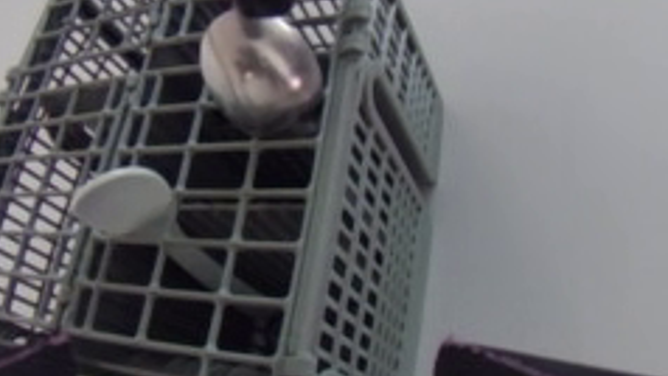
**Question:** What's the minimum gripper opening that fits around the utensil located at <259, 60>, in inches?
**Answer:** 1.1

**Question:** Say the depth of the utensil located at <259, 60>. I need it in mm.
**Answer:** 158

